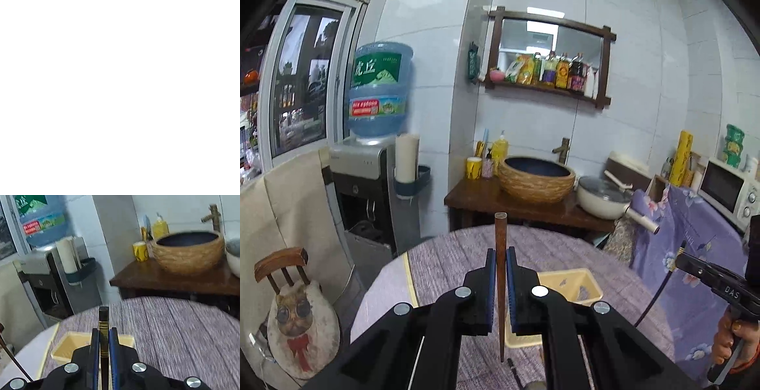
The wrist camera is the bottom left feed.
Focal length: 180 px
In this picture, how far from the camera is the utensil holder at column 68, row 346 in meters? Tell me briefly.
The utensil holder at column 68, row 346 sits about 0.334 metres away.
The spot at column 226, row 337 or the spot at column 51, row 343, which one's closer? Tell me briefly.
The spot at column 226, row 337, by the look of it.
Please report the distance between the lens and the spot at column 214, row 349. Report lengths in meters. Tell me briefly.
It's 0.392 metres away.
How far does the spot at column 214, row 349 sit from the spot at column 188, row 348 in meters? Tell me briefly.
They're about 0.073 metres apart.
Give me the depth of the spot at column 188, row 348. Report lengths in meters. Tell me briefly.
Approximately 0.425 metres.
